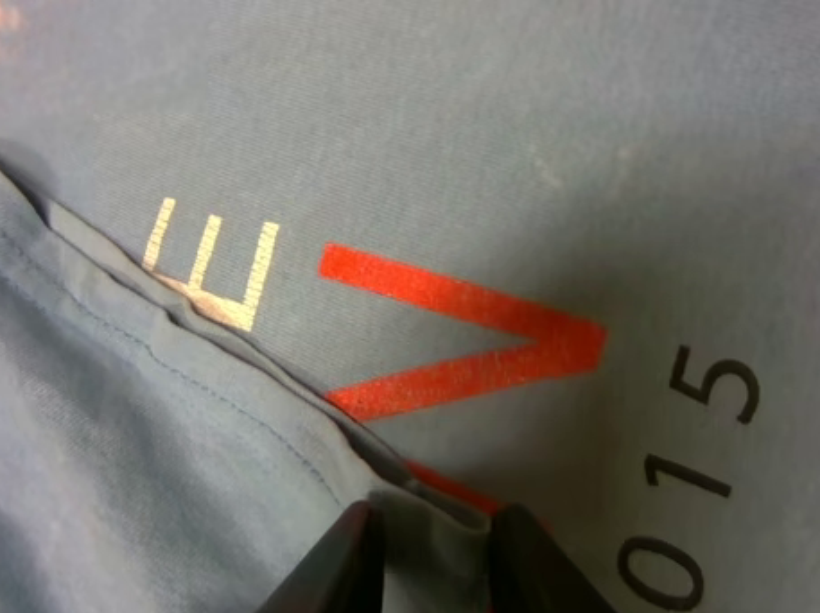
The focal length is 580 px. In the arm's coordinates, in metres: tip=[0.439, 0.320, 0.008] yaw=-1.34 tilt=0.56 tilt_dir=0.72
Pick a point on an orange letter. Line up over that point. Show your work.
Orange letter: at (485, 373)
Going straight down, the gripper lands at: (445, 521)
Error right in the image: about 0.006 m
Error up in the image: about 0.025 m
Image right, in the arm's axes = (cos(yaw), sin(yaw)) = (cos(-1.34), sin(-1.34)) = (0.229, -0.973)
Image up, in the arm's axes = (-sin(yaw), cos(yaw)) = (0.973, 0.229)
Move = error right * image right + error up * image up = 0.006 * (0.229, -0.973) + 0.025 * (0.973, 0.229) = (0.026, 0.000) m
New position = tip + move = (0.439, 0.320) + (0.026, 0.000) = (0.465, 0.320) m
Length of the move = sqrt(0.026^2 + 0.000^2) = 0.026 m
Lined up before moving (within 0.02 m)? 0.026 >= 0.02, so no
